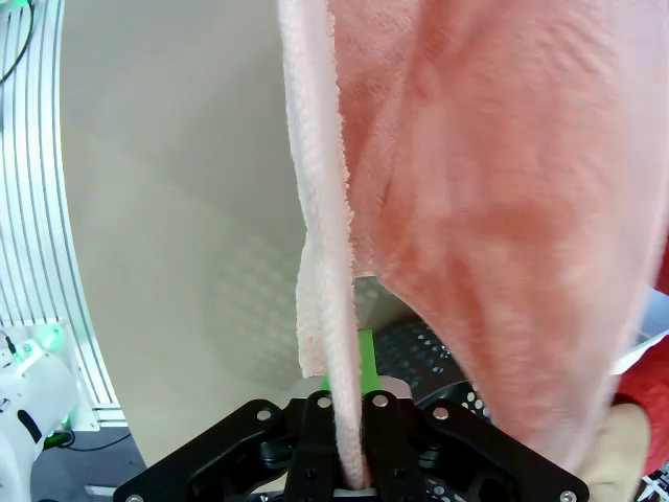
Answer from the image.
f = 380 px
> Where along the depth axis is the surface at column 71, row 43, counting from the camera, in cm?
approx. 34.2 centimetres
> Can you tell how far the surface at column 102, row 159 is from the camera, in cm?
approx. 39.3 centimetres
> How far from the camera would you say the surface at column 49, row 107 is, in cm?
approx. 46.3 centimetres
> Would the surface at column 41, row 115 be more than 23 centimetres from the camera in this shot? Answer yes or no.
yes
